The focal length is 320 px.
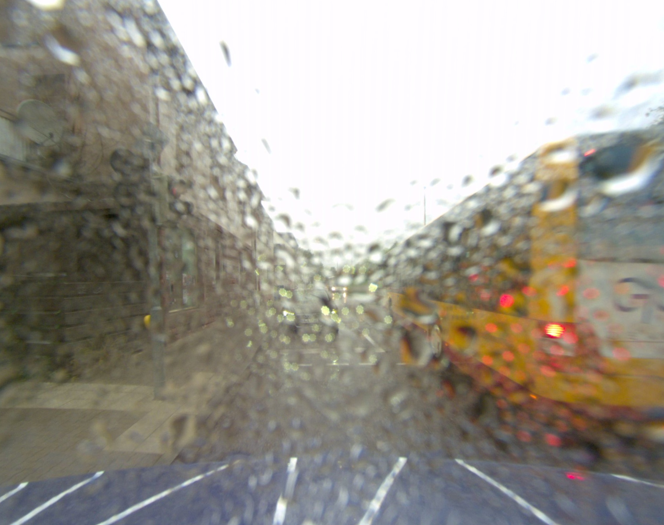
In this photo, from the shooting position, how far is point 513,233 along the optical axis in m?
3.30

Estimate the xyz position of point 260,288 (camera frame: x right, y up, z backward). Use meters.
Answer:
(-4.33, -1.59, -18.49)

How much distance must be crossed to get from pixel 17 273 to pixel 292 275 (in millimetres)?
39618

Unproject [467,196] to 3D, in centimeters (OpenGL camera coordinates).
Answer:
(173, 83, -463)

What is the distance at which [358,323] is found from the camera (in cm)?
1002

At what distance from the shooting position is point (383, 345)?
6.83m

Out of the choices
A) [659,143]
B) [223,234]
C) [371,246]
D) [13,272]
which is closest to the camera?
[659,143]

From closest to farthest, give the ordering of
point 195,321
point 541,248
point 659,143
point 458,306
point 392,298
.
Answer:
point 659,143 < point 541,248 < point 458,306 < point 195,321 < point 392,298

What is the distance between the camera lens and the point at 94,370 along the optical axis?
4.97 metres

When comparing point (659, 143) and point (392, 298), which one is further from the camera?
point (392, 298)

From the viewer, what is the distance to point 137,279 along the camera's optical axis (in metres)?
6.46

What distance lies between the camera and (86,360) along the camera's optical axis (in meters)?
4.83

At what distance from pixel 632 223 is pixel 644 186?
253mm

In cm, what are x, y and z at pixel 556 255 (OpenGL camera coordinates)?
(166, 3, -270)

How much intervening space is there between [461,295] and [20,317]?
22.6 ft

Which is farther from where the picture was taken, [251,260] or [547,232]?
[251,260]

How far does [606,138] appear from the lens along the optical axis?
8.21ft

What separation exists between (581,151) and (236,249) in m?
13.6

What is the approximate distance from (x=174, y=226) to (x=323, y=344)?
402cm

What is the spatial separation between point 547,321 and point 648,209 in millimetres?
948

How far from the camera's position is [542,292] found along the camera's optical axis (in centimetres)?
274

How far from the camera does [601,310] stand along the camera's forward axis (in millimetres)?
2408

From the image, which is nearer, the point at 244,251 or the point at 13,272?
the point at 13,272
